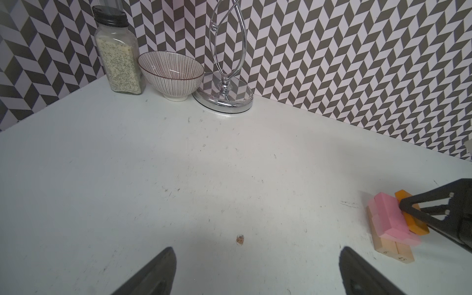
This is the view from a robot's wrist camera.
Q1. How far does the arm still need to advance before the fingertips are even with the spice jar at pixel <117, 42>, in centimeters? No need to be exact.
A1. 26

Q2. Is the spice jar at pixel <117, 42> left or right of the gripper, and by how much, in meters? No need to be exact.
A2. left by 0.22

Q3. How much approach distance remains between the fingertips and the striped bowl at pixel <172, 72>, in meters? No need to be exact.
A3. 0.35

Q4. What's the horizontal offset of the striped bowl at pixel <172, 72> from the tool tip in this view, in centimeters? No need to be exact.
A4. left by 18

